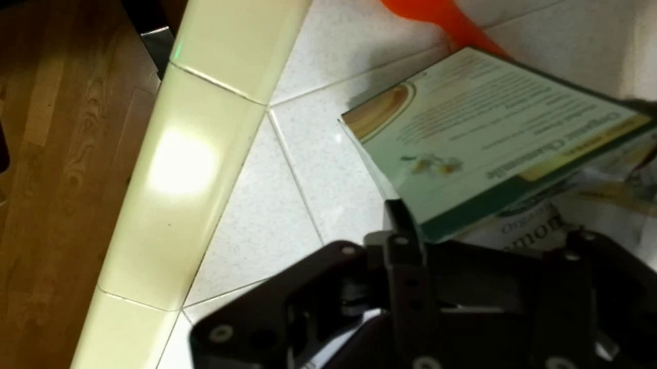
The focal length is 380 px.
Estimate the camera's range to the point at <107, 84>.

107.2 cm.

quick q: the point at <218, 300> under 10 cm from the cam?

No.

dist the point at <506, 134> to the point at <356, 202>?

11.6 cm.

